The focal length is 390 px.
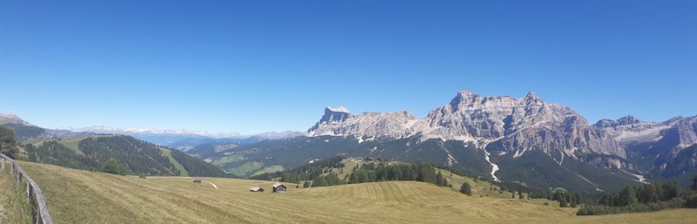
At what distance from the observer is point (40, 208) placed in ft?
40.3

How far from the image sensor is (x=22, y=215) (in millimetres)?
19172

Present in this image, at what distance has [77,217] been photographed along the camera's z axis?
23.2 metres

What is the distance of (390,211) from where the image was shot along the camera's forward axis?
248ft

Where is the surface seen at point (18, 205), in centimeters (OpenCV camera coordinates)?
(-1752, 495, 2050)

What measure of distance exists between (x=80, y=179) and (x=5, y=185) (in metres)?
10.2

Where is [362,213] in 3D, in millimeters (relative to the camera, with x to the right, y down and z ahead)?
(2059, 15541, 58812)

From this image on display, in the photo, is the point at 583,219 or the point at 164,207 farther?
the point at 583,219

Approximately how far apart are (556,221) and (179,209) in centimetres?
5401

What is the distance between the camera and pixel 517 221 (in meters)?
62.5

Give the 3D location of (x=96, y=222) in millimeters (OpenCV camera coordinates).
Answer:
(-15018, 6588, 22969)

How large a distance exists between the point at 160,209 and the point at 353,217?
25.3 metres

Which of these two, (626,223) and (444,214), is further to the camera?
(444,214)

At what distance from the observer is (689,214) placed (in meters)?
54.6

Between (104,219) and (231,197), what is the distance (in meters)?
28.3

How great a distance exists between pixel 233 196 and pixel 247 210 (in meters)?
17.1

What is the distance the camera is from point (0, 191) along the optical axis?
78.5ft

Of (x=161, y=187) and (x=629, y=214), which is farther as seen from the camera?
(x=629, y=214)

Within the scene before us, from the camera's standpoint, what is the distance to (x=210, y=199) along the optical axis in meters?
42.0

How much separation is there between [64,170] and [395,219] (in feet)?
134

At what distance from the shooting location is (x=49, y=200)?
83.6 ft

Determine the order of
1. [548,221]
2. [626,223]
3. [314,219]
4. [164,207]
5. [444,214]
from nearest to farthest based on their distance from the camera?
[164,207], [314,219], [626,223], [548,221], [444,214]

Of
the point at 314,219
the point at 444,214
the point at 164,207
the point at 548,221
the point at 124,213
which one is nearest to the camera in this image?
the point at 124,213
